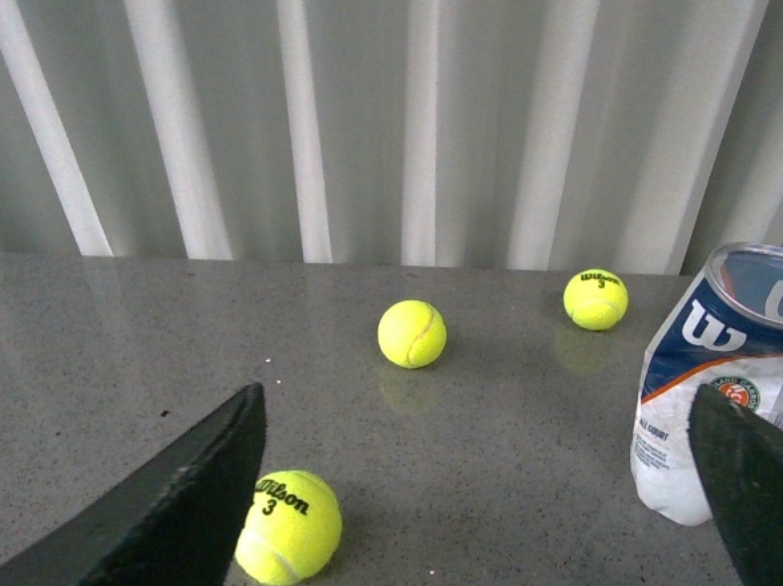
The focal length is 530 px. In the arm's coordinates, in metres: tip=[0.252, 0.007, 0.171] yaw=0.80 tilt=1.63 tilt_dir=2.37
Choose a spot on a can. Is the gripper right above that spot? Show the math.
Can: at (731, 380)
Spot straight below the gripper: below the image
Gap right in the image ~ 0.184 m
Gap up in the image ~ 0.181 m
Image right, in the arm's axes = (cos(yaw), sin(yaw)) = (cos(0.80), sin(0.80)) = (0.697, 0.717)
Image up, in the arm's axes = (-sin(yaw), cos(yaw)) = (-0.717, 0.697)
Move = gap right * image right + gap up * image up = 0.184 * (0.697, 0.717) + 0.181 * (-0.717, 0.697) = (-0.002, 0.258) m
Goal = tip + move = (0.252, 0.007) + (-0.002, 0.258) = (0.250, 0.265) m
Distance to move = sqrt((-0.002)**2 + 0.258**2) = 0.258 m
Lined up (within 0.02 m)? 0.258 >= 0.02, so no
